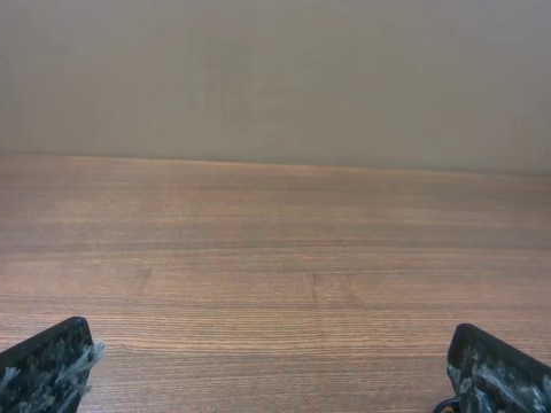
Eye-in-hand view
Tell me the distance from the camera to the spot at pixel column 138, row 56.
Options: 1.006 metres | 0.292 metres | 1.867 metres | 0.542 metres
0.542 metres

Give me the depth of the spot at pixel column 40, row 82.
Options: 0.807 metres | 0.550 metres
0.550 metres

Which one's nearer, the spot at pixel column 344, row 241 or the plain beige wall at column 276, row 68?
Options: the plain beige wall at column 276, row 68 | the spot at pixel column 344, row 241
the spot at pixel column 344, row 241

